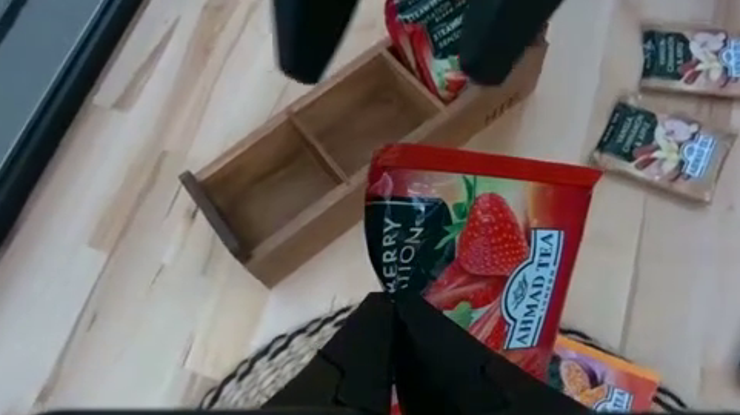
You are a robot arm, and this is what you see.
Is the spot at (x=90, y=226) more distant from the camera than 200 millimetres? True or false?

true

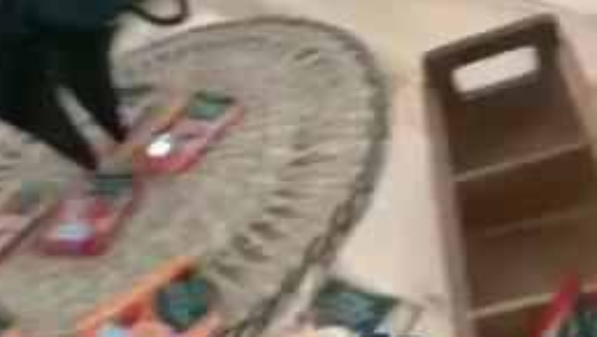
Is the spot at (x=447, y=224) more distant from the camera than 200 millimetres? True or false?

true

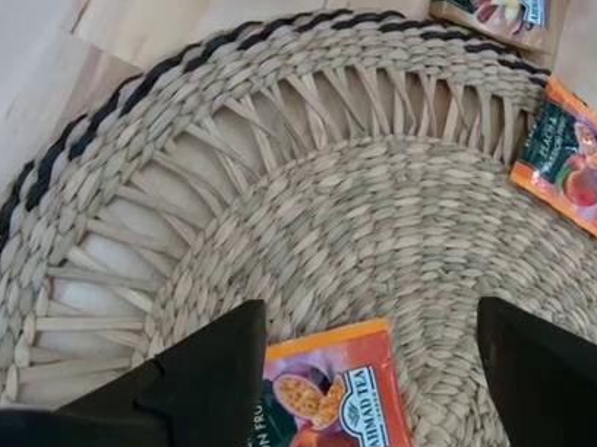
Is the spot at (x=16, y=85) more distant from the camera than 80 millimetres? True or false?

true

